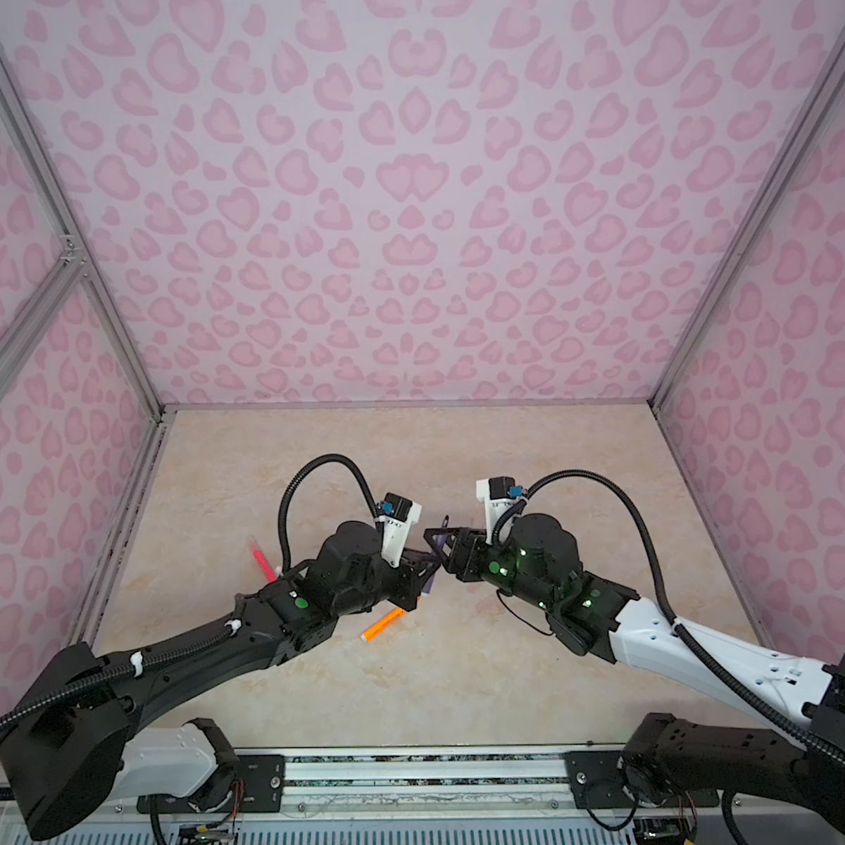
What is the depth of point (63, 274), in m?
0.890
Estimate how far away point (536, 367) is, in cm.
119.6
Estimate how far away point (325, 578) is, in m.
0.608
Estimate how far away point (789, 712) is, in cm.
43.8
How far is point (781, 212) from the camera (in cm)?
88.2
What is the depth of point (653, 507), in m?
1.054
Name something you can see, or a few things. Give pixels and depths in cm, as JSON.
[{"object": "aluminium base rail", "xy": [318, 783], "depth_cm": 76.2}]
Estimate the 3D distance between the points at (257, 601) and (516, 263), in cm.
77.7
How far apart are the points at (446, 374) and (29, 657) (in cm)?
94.8
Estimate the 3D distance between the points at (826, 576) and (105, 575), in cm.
123.5
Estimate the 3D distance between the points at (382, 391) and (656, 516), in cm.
63.8
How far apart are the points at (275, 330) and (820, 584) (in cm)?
106.3
